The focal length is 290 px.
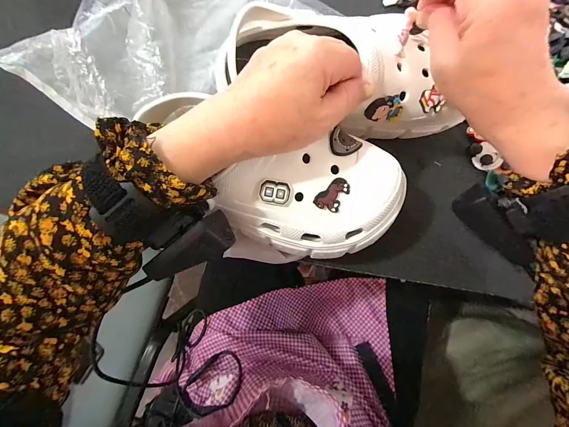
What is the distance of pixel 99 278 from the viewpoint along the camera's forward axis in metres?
0.203

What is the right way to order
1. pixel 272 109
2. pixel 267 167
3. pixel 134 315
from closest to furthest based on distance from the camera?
pixel 272 109 < pixel 267 167 < pixel 134 315

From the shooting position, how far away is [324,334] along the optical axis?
514mm

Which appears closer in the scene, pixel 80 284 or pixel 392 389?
pixel 80 284

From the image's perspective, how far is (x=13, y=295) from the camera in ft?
0.604

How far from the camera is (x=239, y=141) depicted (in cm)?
17.2

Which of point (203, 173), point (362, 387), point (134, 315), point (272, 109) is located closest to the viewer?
point (272, 109)

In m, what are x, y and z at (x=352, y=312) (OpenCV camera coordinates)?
(0.123, 0.181, 0.523)

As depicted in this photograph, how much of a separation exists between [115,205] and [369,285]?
0.469 m

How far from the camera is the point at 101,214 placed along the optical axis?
17.7 centimetres

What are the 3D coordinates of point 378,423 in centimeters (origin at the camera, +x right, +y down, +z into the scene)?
(13.7, 30.7, 41.8)

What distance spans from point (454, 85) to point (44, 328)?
0.329 meters

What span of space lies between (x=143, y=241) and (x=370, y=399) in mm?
425

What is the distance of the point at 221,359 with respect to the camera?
1.548 feet

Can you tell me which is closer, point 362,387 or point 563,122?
point 563,122

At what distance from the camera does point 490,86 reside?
0.586ft

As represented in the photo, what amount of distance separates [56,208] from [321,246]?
18.6 centimetres

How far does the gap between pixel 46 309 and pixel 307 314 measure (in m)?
0.413

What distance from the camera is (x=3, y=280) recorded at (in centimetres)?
17.7

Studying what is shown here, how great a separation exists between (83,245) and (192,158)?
0.091 m

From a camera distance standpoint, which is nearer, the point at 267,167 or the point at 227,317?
the point at 267,167

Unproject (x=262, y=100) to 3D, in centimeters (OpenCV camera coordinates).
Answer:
(-1.3, -6.5, 16.4)

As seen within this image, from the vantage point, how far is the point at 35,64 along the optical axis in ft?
0.891
